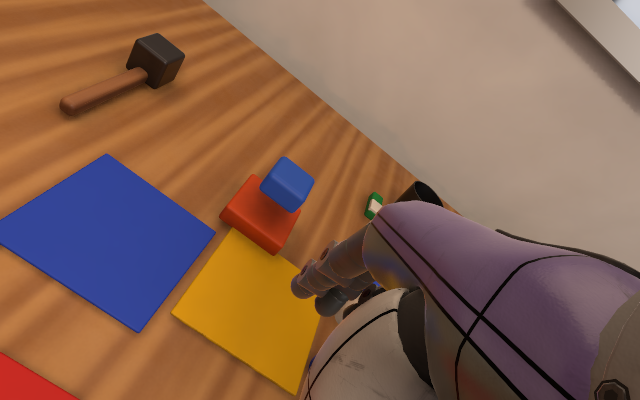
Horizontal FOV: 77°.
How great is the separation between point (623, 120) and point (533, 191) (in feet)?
0.71

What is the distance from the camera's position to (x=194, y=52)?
65.0cm

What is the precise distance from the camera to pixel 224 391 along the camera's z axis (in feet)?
1.11

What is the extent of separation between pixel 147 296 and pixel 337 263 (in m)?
0.24

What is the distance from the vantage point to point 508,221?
0.97m

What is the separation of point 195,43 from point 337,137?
29.8 centimetres

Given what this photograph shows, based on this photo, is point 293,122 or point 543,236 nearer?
point 293,122

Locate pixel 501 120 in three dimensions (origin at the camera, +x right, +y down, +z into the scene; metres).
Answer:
(0.385, -0.169, 0.848)

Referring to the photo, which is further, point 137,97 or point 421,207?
point 137,97

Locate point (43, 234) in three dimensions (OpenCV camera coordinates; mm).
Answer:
(-226, 28, 327)

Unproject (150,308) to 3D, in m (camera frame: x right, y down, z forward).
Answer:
(-0.145, 0.093, 0.342)

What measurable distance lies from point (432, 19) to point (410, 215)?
0.78m

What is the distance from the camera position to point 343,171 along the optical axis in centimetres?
70.0

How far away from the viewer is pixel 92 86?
17.44 inches

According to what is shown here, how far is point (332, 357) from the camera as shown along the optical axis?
0.09 m

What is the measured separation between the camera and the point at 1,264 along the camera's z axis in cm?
29.9

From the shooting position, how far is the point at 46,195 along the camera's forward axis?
0.35 metres

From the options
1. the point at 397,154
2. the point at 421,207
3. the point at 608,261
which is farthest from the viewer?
the point at 397,154

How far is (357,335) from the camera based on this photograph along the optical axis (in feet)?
0.29

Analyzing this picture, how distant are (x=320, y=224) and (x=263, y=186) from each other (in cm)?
15.2

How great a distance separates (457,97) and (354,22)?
265 mm

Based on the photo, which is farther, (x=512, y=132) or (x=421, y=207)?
(x=512, y=132)

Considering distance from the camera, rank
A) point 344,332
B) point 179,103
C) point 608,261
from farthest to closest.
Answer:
point 179,103 → point 344,332 → point 608,261
